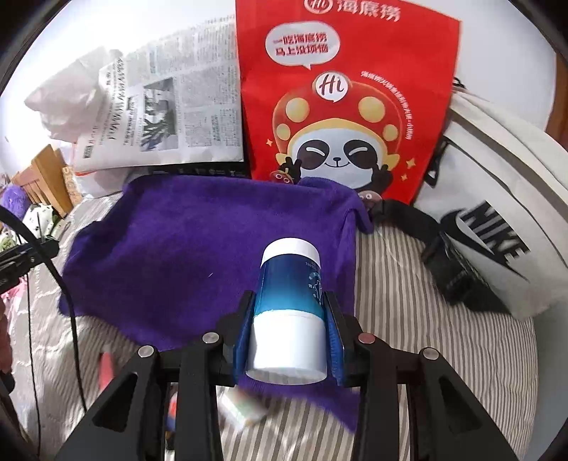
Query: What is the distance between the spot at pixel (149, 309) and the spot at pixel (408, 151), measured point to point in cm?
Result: 32.9
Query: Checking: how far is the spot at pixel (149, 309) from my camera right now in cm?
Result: 18.5
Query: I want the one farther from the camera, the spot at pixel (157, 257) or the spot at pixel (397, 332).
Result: spot at pixel (157, 257)
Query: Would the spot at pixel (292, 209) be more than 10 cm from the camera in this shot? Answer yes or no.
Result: yes
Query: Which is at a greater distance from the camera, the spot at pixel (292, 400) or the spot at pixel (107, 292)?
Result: spot at pixel (107, 292)
